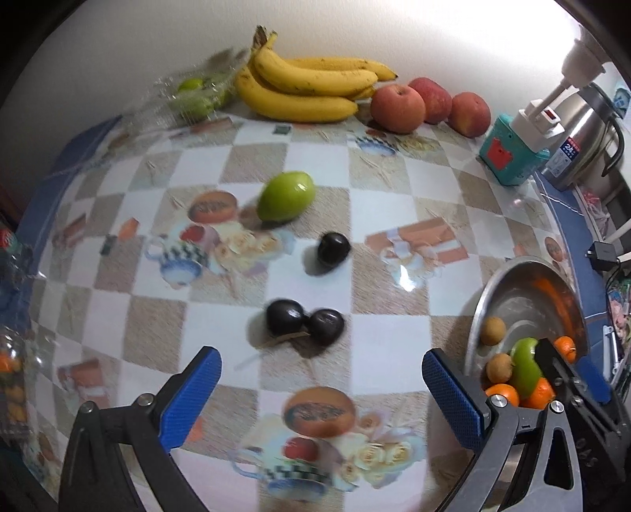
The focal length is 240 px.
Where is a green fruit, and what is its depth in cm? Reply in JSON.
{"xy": [288, 194], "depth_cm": 18.2}
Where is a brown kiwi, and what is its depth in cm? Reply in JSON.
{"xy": [500, 365], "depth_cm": 15.2}
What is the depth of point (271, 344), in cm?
17.2
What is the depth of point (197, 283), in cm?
18.5
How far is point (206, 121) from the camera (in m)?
0.267
